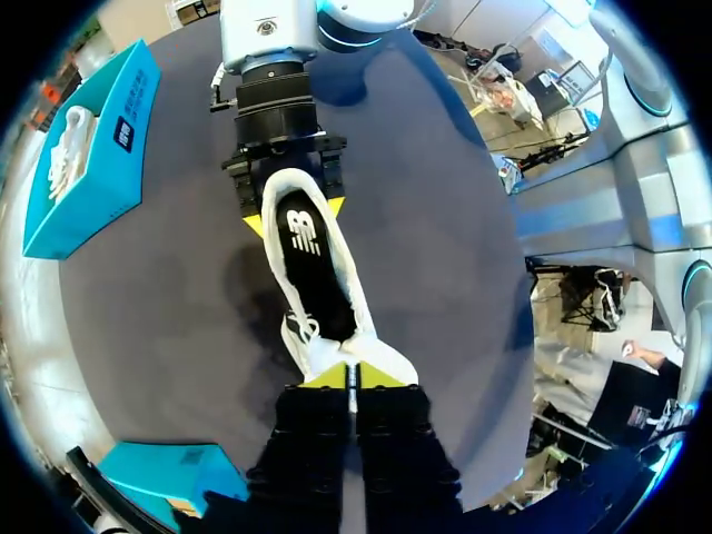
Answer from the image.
<question>Checking: how far is the dark insole @ (313,261) from my camera right now?</question>
<answer>26.5 centimetres.</answer>
<question>How far is the point at (238,248) from where the picture was taken?</question>
<answer>28.5 centimetres.</answer>
<question>What depth does the camera see the point at (225,421) at?</question>
<answer>26.6 centimetres.</answer>
<question>What distance is the point at (411,195) from the camera at?</question>
<answer>33.6 centimetres.</answer>
<question>I need to know if the point at (541,358) is closer than 60 centimetres to the camera.</question>
<answer>No.</answer>
<question>The point at (397,181) is how far from the camera?</question>
<answer>33.3 centimetres.</answer>
<question>If I'm looking through this camera, how far away is the point at (458,177)?</question>
<answer>35.7 centimetres.</answer>
